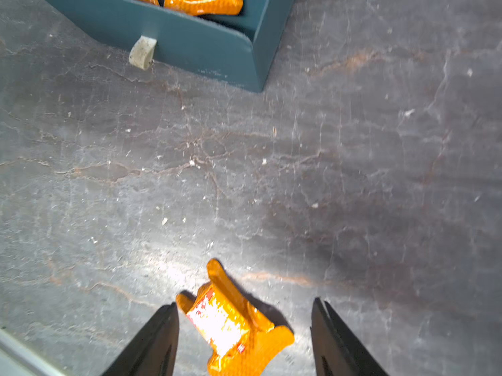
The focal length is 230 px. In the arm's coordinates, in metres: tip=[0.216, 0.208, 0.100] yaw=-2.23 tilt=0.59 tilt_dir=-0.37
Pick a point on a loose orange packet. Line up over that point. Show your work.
Loose orange packet: pixel (235, 334)
Spot straight below the gripper: (263, 273)
Gap right in the picture ≈ -0.020 m
Gap up in the picture ≈ -0.040 m
Picture right, in the arm's axes = (cos(yaw), sin(yaw)) = (cos(-2.23), sin(-2.23)) = (-0.612, -0.790)
Picture up, in the arm's axes = (-sin(yaw), cos(yaw)) = (0.790, -0.612)
Move = gap right × picture right + gap up × picture up = -0.020 × (-0.612, -0.790) + (-0.040) × (0.790, -0.612) = (-0.019, 0.040) m
Target = tip + move = (0.216, 0.208) + (-0.019, 0.040) = (0.197, 0.248) m
Length of the move = √((-0.019)² + 0.040²) = 0.044 m
Lined up before moving (within 0.02 m)? 0.044 ≥ 0.02, so no
